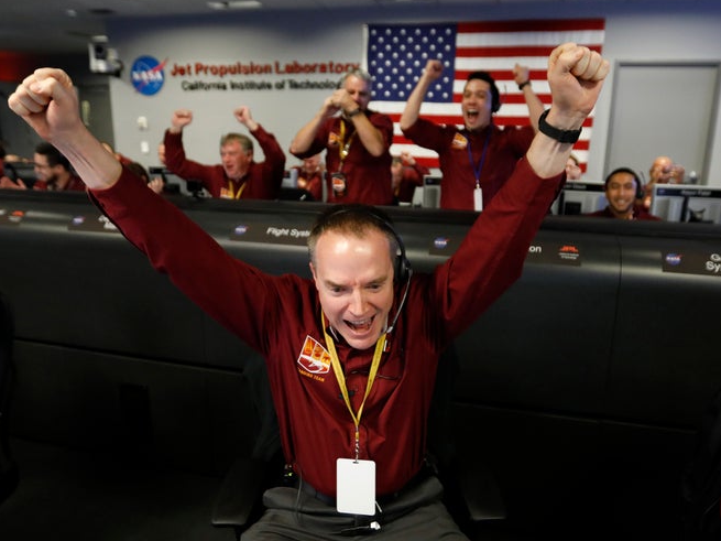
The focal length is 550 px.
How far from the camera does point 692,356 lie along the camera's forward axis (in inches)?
62.6

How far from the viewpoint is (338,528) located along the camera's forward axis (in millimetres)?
1247

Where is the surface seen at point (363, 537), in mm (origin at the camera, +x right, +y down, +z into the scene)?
(7, 599, 1238)

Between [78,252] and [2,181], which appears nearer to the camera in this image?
[78,252]

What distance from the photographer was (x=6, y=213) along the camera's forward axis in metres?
2.22

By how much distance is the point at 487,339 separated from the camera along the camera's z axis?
1.73 meters

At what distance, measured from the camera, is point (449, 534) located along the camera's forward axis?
48.1 inches

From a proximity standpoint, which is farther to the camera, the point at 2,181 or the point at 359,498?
the point at 2,181

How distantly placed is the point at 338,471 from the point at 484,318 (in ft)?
2.39

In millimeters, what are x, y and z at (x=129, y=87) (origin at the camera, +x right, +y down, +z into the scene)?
(-3266, -2581, 7748)

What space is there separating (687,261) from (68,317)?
7.20 feet

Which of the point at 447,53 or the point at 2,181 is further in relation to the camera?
the point at 447,53

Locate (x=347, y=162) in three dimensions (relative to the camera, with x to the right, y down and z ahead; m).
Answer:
(-0.07, -0.58, 2.96)

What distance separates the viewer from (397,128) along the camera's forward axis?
6.60m

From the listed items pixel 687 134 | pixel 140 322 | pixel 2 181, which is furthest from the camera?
pixel 687 134

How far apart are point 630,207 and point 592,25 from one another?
3939mm

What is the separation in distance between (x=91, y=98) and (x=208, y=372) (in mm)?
11339

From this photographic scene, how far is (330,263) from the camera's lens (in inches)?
43.5

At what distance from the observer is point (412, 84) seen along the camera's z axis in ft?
21.4

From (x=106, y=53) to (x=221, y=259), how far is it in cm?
763

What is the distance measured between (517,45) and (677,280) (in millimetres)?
5313

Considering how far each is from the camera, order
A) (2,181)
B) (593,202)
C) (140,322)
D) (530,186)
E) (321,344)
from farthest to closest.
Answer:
(2,181)
(593,202)
(140,322)
(321,344)
(530,186)

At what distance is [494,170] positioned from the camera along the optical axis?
8.81 feet
